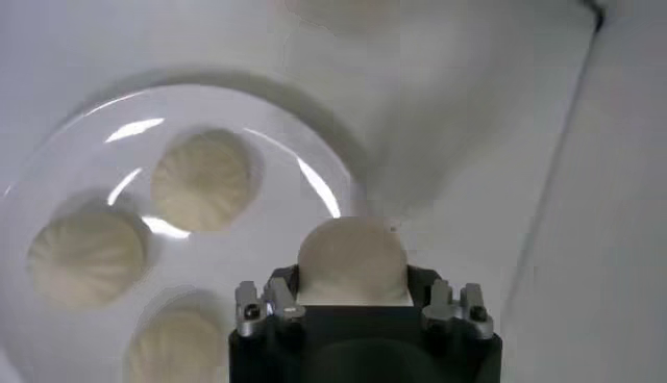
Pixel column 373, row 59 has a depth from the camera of 36 cm.
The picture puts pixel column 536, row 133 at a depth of 40 cm.
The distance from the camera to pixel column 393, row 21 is 36 cm.
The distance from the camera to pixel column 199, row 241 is 34 cm.
